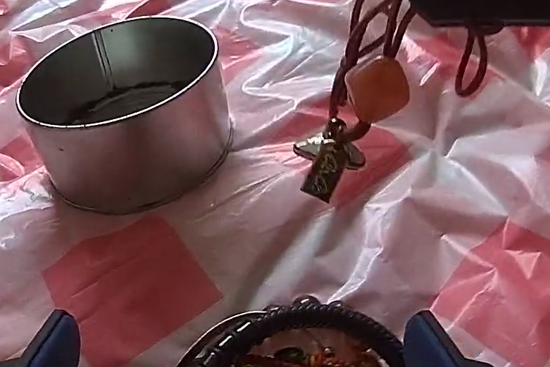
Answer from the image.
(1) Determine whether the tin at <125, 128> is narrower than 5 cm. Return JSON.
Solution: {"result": false}
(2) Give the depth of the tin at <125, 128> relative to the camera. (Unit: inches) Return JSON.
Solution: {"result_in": 6.7}
